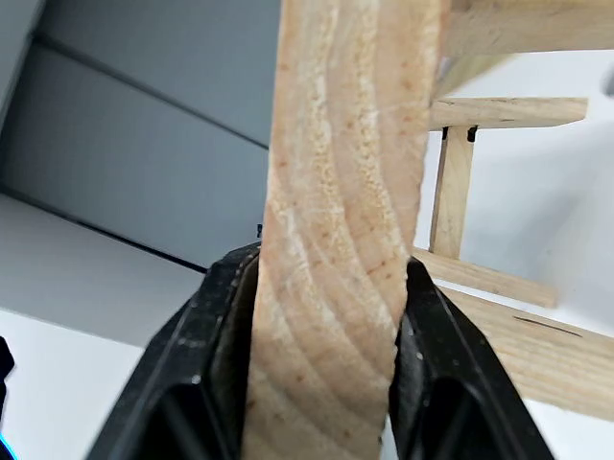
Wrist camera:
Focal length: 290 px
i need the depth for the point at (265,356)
about 6.0 centimetres

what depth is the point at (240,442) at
about 6.0 centimetres

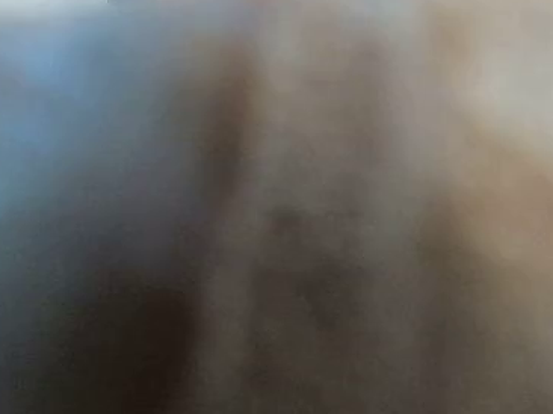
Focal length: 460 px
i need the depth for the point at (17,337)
about 5.6 centimetres

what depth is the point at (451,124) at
about 12.8 centimetres

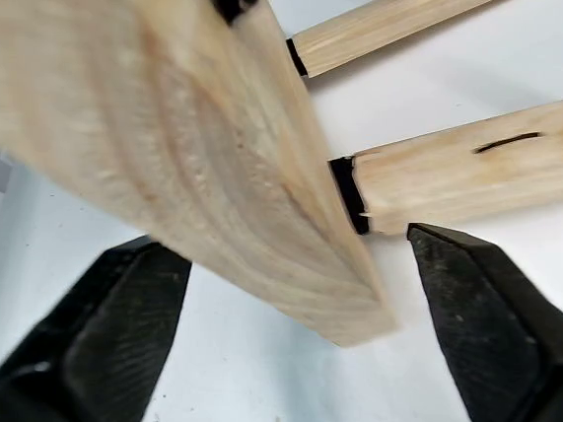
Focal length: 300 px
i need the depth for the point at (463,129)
about 12.6 centimetres

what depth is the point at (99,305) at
about 5.7 centimetres

